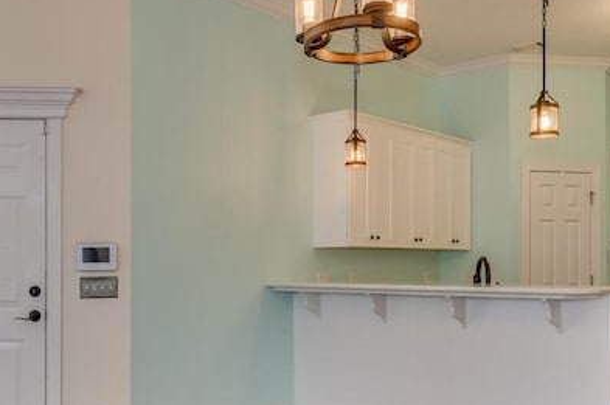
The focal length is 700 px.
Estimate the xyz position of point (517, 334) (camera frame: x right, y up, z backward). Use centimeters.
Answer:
(122, -76, -403)

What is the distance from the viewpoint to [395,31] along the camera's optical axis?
281 cm

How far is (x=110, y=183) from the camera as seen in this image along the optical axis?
420 centimetres

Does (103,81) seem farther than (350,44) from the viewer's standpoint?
No

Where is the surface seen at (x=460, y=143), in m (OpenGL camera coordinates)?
(1.43, 0.54, -6.56)

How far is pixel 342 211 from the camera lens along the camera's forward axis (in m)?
5.26

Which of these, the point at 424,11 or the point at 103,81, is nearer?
the point at 103,81

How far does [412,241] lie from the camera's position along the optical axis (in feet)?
19.4

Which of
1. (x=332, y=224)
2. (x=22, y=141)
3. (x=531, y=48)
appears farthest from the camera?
(x=531, y=48)

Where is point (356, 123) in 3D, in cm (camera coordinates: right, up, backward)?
(38, 59, -529)

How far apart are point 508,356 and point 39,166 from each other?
9.76 ft

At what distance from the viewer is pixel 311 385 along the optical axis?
16.5ft

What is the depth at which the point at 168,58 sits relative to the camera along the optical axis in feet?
14.7

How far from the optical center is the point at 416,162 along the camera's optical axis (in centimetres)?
599

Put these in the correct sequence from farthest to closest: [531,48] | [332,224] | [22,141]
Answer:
[531,48]
[332,224]
[22,141]

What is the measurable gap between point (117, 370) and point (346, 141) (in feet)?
7.07

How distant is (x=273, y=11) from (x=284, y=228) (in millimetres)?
1596

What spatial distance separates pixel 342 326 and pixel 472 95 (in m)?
2.97

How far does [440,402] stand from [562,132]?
3.36m

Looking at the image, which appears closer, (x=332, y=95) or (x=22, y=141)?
(x=22, y=141)

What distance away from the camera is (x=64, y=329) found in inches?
161

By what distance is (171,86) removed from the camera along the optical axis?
4490 mm

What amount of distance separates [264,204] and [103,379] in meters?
1.69
